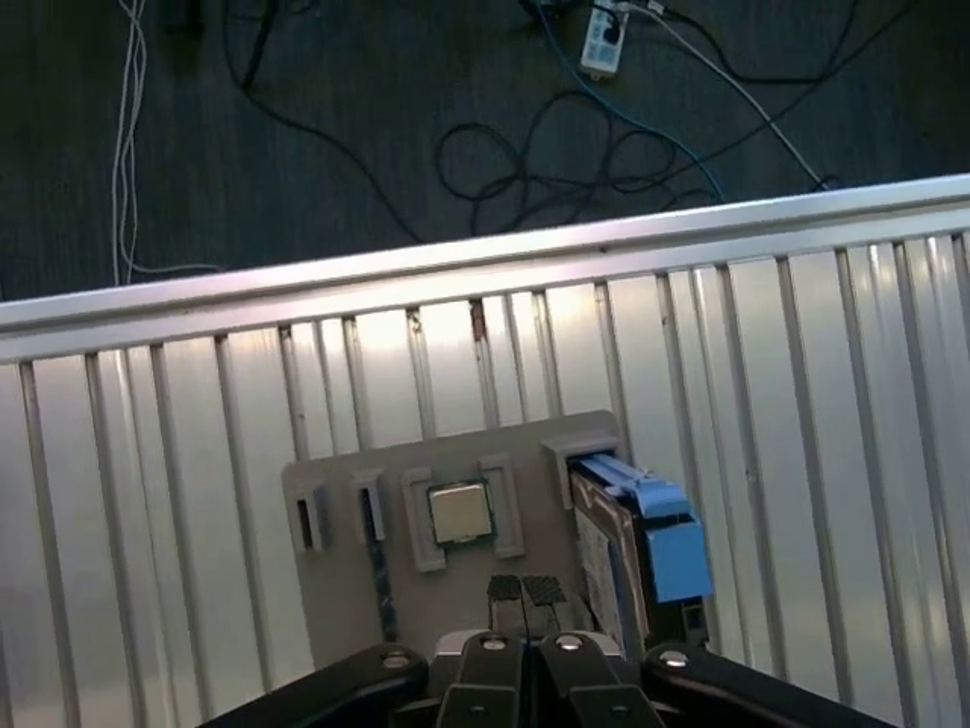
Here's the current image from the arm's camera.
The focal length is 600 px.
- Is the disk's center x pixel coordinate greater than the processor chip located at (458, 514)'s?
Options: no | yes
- yes
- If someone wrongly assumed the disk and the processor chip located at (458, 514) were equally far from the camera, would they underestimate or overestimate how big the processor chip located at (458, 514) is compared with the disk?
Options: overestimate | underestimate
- underestimate
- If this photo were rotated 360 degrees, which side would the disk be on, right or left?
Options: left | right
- right
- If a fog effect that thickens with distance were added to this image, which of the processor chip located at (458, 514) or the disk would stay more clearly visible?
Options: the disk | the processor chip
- the disk
